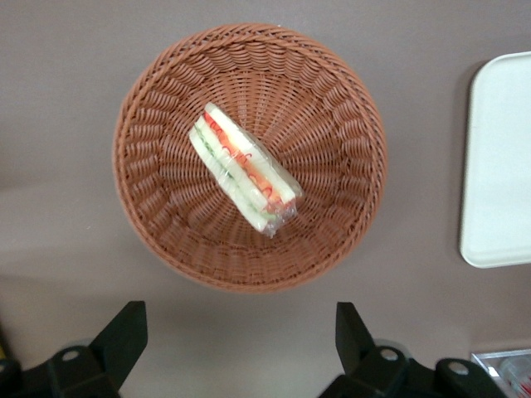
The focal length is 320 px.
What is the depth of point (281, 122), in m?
0.365
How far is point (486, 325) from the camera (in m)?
0.474
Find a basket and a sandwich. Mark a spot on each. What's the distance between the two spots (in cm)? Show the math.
Basket: at (158, 99), depth ≈ 33.8 cm
Sandwich: at (246, 178), depth ≈ 29.4 cm
Difference in the image plane ≈ 12.8 cm
Depth difference = 33.8 − 29.4 = 4.4 cm
Distance = √(difference in the image plane² + depth difference²) = √(12.8² + 4.4²) = 13.5 cm
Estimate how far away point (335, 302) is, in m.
0.459
